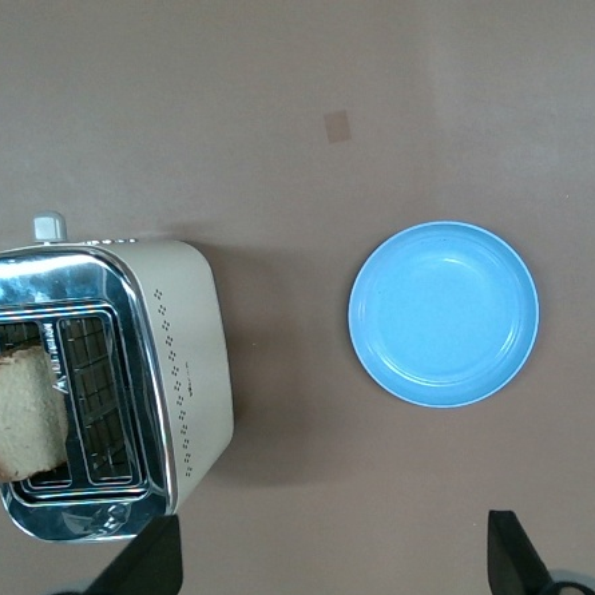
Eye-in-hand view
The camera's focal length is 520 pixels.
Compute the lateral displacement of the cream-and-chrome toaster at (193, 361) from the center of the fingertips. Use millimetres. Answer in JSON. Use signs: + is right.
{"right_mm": -152}
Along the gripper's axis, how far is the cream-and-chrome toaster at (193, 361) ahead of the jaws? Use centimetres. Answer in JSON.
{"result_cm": 31.0}
